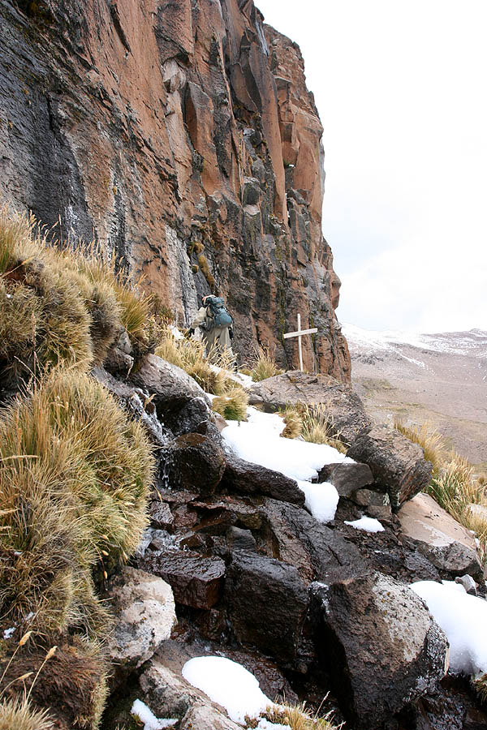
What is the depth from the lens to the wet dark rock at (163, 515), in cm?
316.0
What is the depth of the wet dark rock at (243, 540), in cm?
311.9
